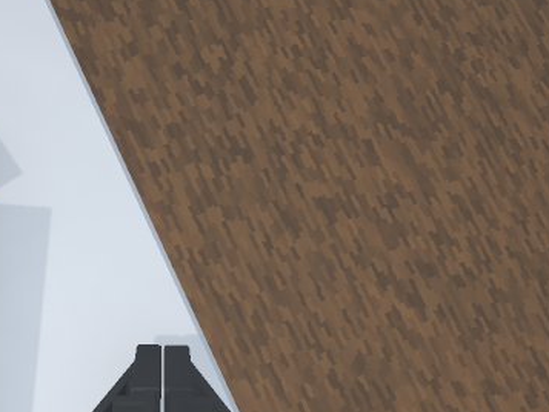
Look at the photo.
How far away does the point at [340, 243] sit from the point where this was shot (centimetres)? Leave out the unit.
100.4

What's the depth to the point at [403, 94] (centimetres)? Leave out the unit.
114.9

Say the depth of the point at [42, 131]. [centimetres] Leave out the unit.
15.4

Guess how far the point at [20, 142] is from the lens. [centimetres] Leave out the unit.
15.1

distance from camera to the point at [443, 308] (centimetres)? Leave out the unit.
103.5

